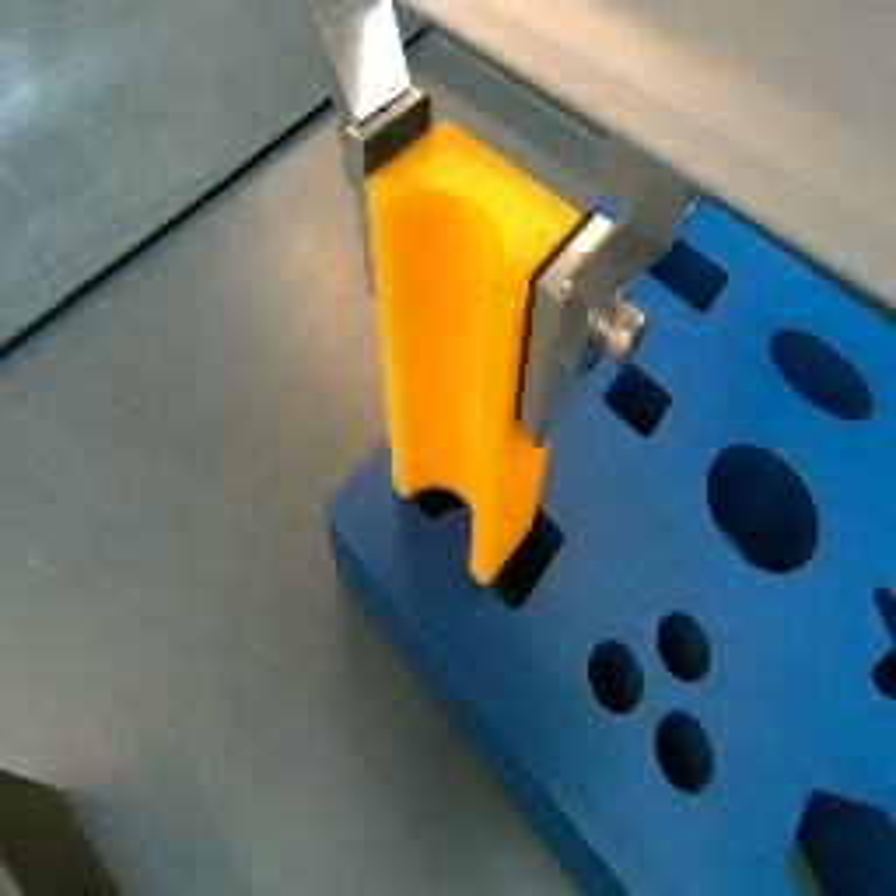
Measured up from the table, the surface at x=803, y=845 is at 0.000 meters.
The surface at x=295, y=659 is 0.000 meters above the table.
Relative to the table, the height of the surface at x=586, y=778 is 0.050 meters.
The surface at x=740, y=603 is 0.050 meters above the table.
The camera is 0.231 meters above the table.
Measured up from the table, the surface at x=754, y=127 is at 0.194 meters.
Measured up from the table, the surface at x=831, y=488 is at 0.050 meters.
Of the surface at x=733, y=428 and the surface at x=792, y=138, the surface at x=792, y=138 is higher.
